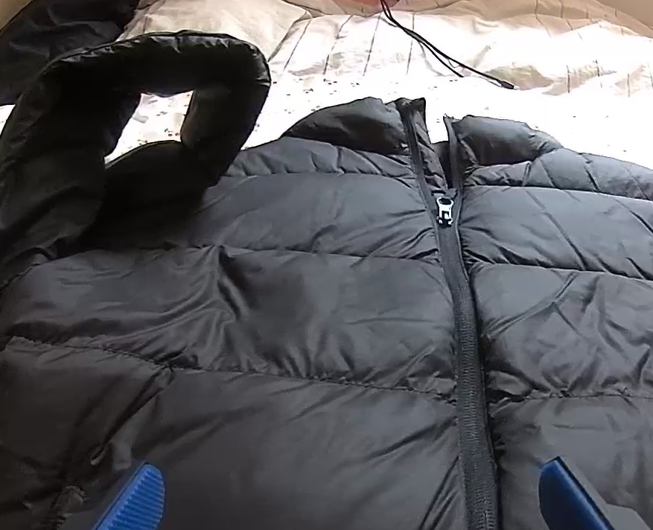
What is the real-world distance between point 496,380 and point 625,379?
0.214ft

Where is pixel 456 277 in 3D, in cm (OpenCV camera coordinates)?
(7.2, 0.6, 24.9)

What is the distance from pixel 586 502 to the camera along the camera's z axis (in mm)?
77

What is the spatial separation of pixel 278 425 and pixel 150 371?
0.060 metres

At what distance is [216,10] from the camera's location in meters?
0.612

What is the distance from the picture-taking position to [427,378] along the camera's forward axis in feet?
0.581

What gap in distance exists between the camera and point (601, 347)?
0.624 ft

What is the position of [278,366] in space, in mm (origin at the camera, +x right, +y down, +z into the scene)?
(-19, 39, 176)

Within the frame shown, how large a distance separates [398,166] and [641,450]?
0.875 ft

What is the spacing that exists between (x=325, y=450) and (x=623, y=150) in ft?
1.618

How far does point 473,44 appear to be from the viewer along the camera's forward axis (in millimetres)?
632

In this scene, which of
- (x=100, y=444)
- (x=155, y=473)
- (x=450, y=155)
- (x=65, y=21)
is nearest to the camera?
(x=155, y=473)

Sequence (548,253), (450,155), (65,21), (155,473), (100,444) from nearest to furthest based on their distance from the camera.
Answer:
1. (155,473)
2. (100,444)
3. (548,253)
4. (450,155)
5. (65,21)

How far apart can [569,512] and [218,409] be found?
0.394ft

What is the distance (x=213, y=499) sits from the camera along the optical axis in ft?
0.413

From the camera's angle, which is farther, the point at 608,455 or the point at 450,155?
the point at 450,155

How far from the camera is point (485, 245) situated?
0.889 ft

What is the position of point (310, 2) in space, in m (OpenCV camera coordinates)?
(-0.032, -0.468, 0.718)

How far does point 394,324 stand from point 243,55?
7.29 inches

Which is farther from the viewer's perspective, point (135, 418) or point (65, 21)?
point (65, 21)

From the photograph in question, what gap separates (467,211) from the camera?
1.008 ft

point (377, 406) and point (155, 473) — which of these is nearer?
point (155, 473)

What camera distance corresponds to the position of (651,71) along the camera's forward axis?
58.9 cm
